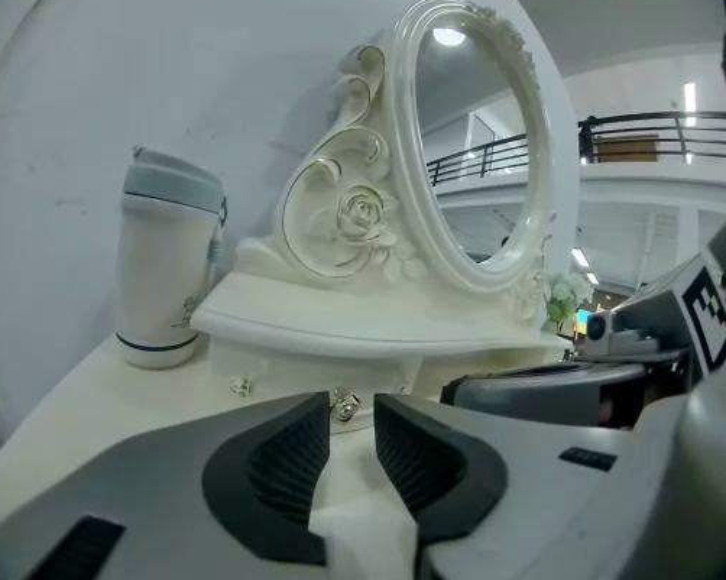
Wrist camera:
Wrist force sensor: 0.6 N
[request] Which is more close to camera, the point at (178, 220) or the point at (532, 320)?
[reply] The point at (178, 220).
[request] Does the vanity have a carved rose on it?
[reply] Yes, beside the mirror.
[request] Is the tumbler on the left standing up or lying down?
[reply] It's standing upright.
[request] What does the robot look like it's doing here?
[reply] It seems to be reaching for a knob on the small white vanity, likely to work a drawer.
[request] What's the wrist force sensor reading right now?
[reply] The wrist force sensor reads 0.6 N.
[request] What is the distance between the camera and the point at (522, 240) in centimetres? Round it. Spell it out.
[reply] Forty-five centimetres.
